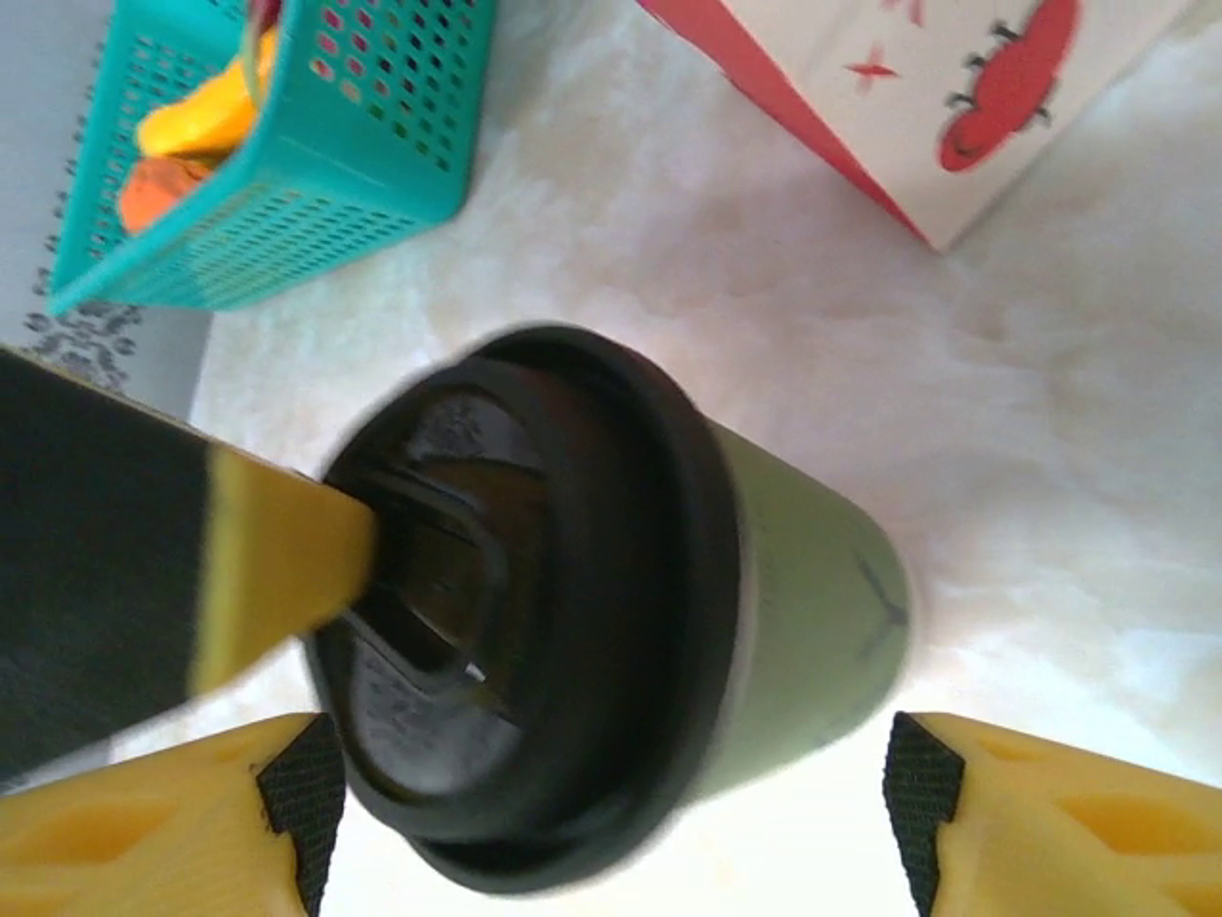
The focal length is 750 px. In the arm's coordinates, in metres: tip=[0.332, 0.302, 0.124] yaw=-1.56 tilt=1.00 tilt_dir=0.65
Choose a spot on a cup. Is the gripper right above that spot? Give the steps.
Cup: at (802, 593)
Going straight down, the gripper lands at: (643, 748)
Gap right in the picture ≈ 0.001 m
Gap up in the picture ≈ 0.024 m
Picture right, in the arm's axes = (cos(yaw), sin(yaw)) = (cos(-1.56), sin(-1.56)) = (0.011, -1.000)
Picture up, in the arm's axes = (-sin(yaw), cos(yaw)) = (1.000, 0.011)
Move = gap right × picture right + gap up × picture up = 0.001 × (0.011, -1.000) + 0.024 × (1.000, 0.011) = (0.024, -0.001) m
Goal = tip + move = (0.332, 0.302) + (0.024, -0.001) = (0.356, 0.301) m
Length of the move = √(0.024² + (-0.001)²) = 0.024 m
Lined up (within 0.02 m)? 0.024 ≥ 0.02, so no
